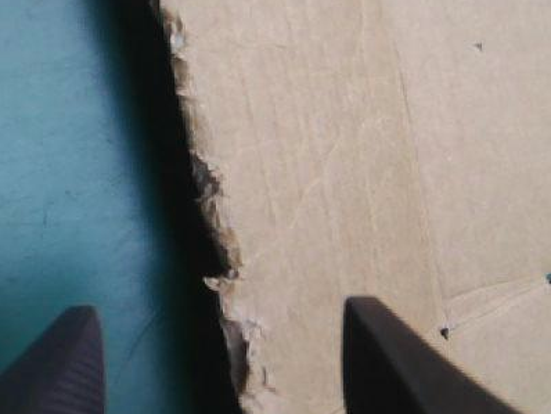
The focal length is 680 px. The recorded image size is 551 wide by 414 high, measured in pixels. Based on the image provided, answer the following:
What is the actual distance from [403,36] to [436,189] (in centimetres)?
5.3

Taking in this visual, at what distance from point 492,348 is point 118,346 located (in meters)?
0.147

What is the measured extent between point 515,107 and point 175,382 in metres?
0.169

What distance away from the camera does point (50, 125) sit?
16.6cm

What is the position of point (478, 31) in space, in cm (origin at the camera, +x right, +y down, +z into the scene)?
(7.3, -6.4, 25.4)

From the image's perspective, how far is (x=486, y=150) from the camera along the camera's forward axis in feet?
0.854

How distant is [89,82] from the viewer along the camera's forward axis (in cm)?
17.2

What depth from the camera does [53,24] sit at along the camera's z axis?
167mm

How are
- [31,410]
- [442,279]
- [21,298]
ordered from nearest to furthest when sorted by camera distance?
[31,410]
[21,298]
[442,279]

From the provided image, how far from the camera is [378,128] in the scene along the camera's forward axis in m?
0.224

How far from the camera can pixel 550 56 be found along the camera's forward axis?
0.281m

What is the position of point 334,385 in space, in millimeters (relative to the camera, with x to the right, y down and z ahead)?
(17, 53, 210)

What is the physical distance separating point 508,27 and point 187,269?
0.532 feet

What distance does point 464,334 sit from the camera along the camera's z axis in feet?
0.827

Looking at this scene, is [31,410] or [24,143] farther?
[24,143]

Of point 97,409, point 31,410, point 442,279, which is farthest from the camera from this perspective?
point 442,279

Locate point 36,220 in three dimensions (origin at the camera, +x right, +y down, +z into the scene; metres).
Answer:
(-0.058, 0.003, 0.163)

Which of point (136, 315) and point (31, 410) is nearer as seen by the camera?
point (31, 410)

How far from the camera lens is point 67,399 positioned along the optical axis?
95 mm

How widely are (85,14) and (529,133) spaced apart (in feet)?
0.593

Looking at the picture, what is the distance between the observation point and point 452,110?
9.65 inches

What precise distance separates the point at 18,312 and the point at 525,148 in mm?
199
